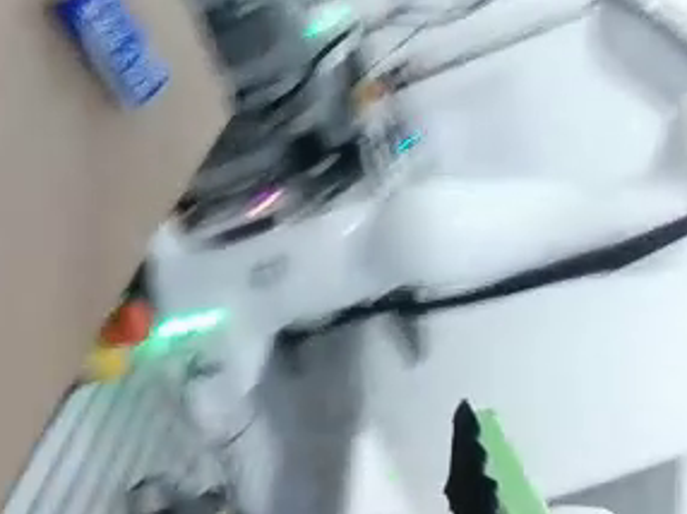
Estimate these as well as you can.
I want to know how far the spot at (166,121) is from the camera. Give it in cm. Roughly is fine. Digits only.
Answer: 87
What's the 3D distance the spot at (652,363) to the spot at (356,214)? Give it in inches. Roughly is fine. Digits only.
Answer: 131
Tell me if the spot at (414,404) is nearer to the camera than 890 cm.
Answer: yes
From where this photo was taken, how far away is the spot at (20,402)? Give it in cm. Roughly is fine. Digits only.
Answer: 51
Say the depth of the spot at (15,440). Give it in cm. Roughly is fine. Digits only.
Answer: 50
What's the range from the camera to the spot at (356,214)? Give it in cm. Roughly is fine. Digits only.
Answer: 98
